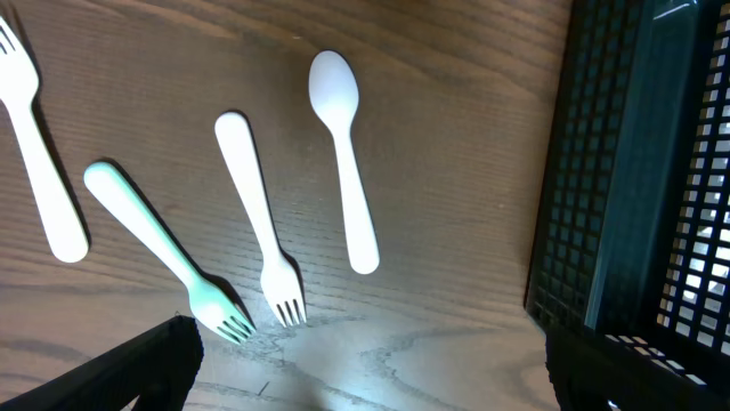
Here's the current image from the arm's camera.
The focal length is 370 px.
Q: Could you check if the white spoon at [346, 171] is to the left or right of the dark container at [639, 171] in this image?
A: left
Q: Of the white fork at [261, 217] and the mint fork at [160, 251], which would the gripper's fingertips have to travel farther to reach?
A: mint fork
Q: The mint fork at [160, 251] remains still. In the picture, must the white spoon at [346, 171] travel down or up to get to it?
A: down
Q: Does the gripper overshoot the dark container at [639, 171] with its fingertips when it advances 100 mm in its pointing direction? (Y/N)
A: N
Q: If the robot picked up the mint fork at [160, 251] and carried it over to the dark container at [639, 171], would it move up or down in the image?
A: up
